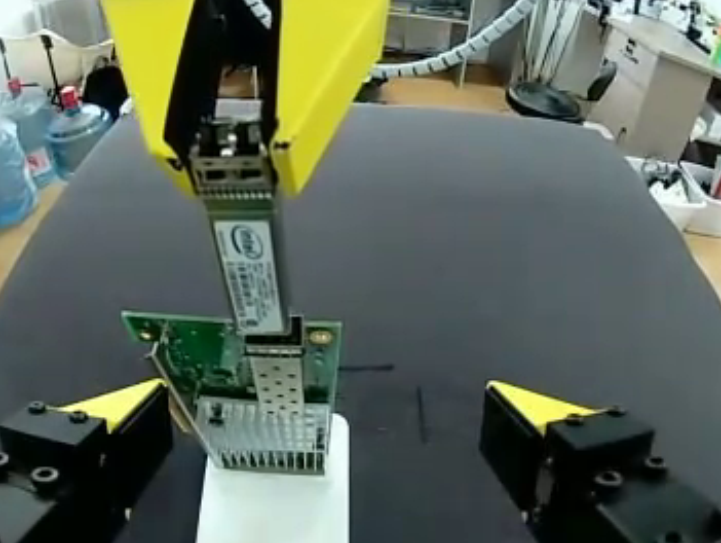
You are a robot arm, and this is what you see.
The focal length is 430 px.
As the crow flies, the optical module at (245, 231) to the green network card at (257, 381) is 2.4 inches.
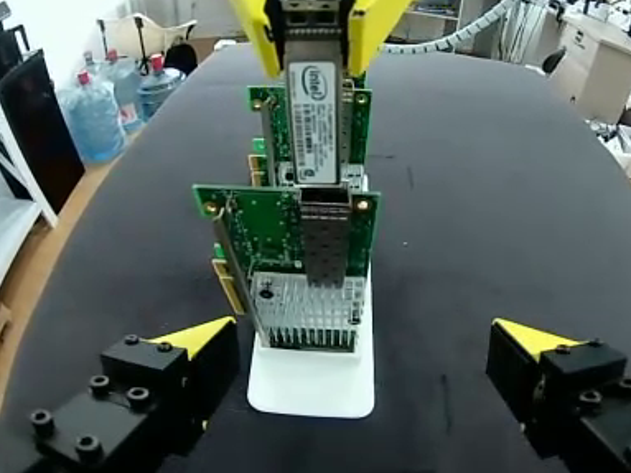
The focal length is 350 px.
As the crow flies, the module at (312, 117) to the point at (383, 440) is 7.5 inches.
